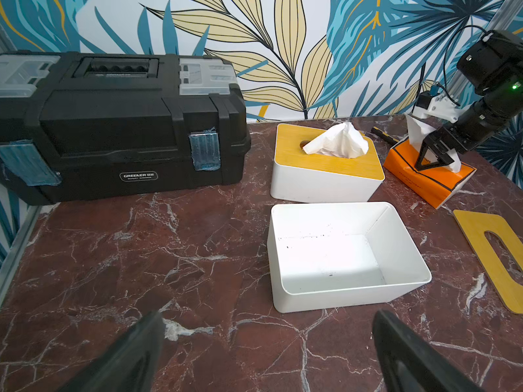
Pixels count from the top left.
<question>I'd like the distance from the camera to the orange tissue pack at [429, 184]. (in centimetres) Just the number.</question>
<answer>48.7</answer>
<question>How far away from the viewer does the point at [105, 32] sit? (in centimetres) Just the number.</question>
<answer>44.7</answer>
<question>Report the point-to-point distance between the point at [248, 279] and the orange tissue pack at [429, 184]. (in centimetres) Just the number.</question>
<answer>44.7</answer>
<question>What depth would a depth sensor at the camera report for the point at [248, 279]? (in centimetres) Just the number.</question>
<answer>36.4</answer>
